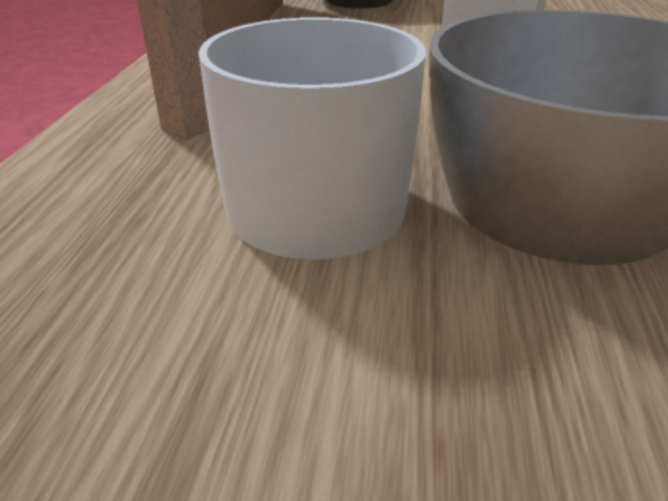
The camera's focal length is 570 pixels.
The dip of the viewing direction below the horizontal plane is 36 degrees.
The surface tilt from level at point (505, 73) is 77 degrees.
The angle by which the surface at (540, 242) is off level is 70 degrees.
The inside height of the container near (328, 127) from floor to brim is 7.3 centimetres.
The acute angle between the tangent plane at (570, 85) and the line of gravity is 14 degrees.
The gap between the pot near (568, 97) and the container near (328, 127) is 0.4 centimetres.
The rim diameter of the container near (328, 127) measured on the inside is 8.9 centimetres.
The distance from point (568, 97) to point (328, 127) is 18.1 centimetres.
